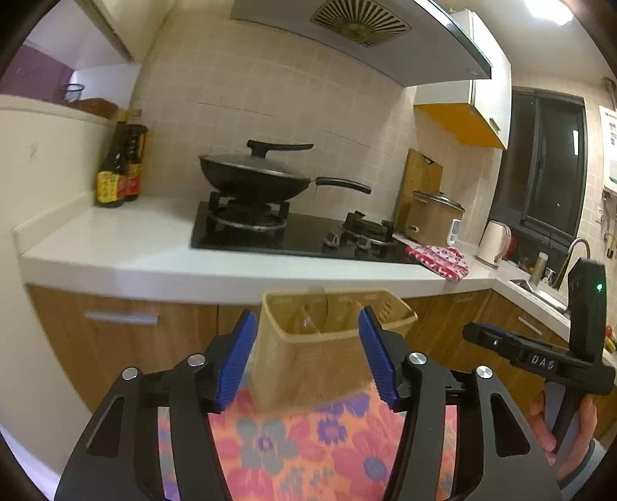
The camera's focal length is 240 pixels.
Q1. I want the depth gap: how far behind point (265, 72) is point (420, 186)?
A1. 466 mm.

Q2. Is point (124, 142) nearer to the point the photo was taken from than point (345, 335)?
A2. No.

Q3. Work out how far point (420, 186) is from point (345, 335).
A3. 1199 mm.

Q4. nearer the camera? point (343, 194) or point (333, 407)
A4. Point (333, 407).

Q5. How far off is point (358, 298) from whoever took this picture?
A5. 302 mm.

